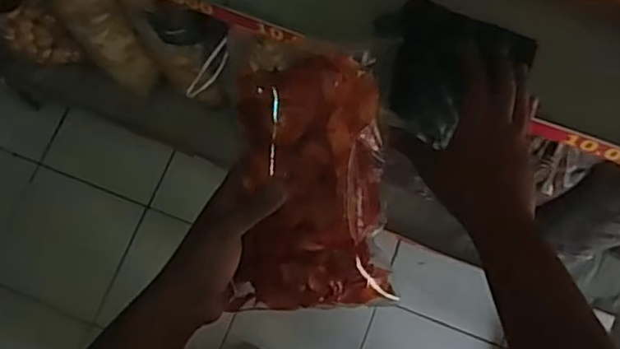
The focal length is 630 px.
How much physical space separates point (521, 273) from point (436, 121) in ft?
0.635

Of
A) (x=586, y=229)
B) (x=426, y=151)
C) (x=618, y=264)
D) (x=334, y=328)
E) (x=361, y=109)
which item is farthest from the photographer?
(x=334, y=328)

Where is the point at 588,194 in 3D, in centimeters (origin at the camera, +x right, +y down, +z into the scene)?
(44.4, 3.2, 100.5)

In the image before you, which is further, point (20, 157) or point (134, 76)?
point (20, 157)

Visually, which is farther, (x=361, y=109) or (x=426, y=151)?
(x=426, y=151)

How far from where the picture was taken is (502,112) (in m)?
0.552

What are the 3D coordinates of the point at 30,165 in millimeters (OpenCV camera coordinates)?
(-686, -21, 1548)

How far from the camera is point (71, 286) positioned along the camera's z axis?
1.505 m

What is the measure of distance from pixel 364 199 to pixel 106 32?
2.703 ft

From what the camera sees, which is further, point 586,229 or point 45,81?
point 45,81

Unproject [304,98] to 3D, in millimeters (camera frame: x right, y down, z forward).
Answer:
(-4, -55, 459)

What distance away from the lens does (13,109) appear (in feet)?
5.039

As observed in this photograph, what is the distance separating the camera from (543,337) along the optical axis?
481 millimetres

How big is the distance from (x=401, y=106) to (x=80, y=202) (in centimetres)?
112.3

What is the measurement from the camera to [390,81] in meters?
0.647

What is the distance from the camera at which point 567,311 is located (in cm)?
47.6

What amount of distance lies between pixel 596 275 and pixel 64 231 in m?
1.205

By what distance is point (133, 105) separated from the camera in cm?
149.5

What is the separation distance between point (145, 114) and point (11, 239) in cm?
44.7

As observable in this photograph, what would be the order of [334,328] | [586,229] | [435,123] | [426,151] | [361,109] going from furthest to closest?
[334,328] > [586,229] > [435,123] > [426,151] > [361,109]

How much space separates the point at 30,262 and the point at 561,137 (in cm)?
130.3

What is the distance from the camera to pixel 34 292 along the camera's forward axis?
150.0 centimetres

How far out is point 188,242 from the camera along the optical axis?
0.479 meters
